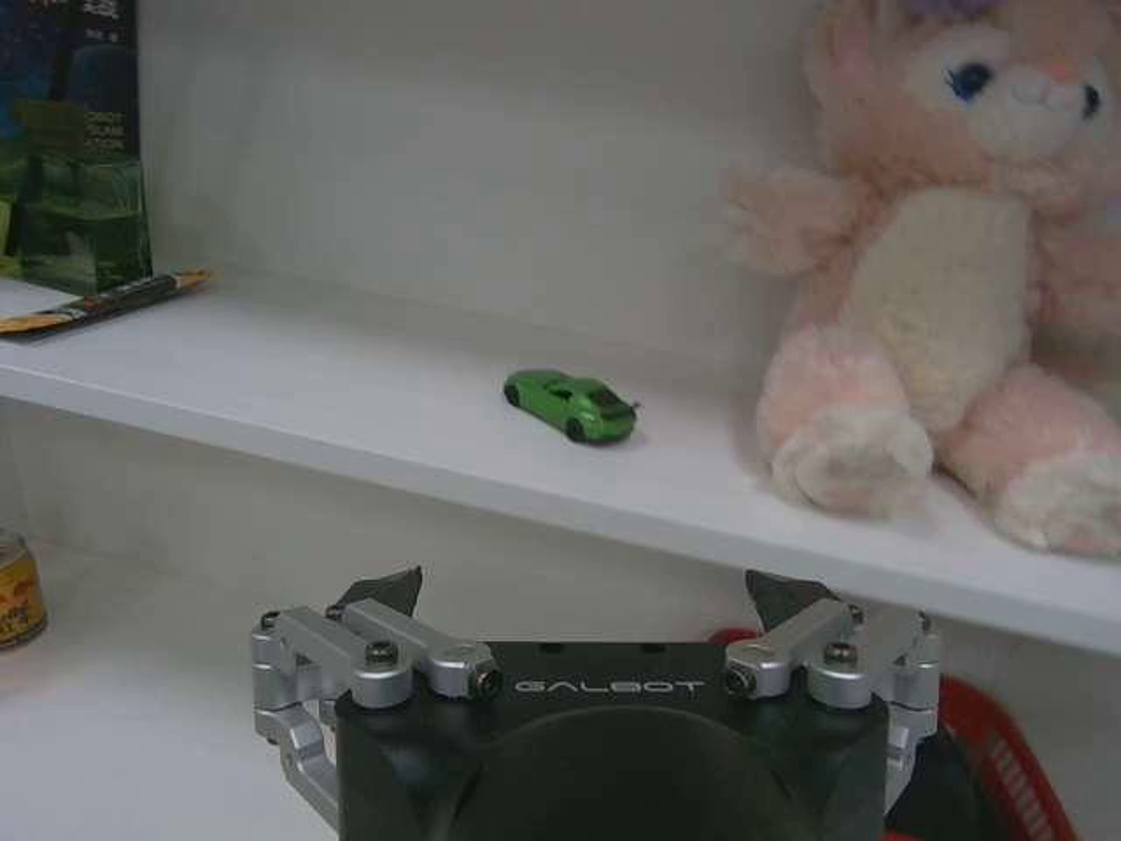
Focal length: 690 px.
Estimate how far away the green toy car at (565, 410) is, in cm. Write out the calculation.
Real size ≈ 3.4 cm
Edge pixels: (555, 429), (585, 378)
Size in pixels = √((585 − 555)² + (429 − 378)²) = 59 px
Depth = focal length × real size / size in pixels = 690 × 3.4 / 59 = 39.8 cm
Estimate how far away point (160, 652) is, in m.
0.635
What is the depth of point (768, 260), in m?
0.414
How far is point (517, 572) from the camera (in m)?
0.658
